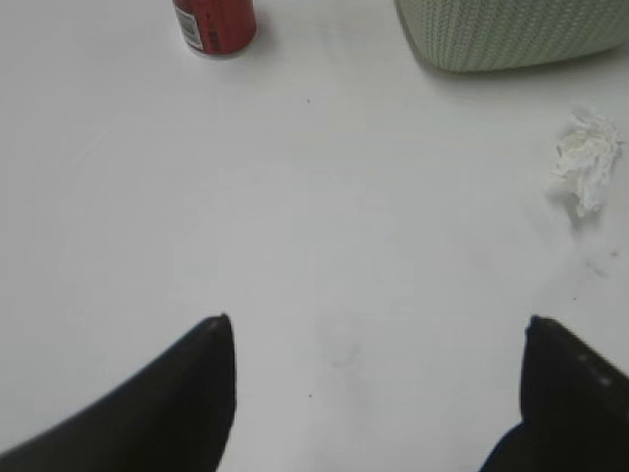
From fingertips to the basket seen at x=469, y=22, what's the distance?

30.0 cm

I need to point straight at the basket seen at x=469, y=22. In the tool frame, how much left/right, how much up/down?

6.4 cm to the right, then 5.1 cm up

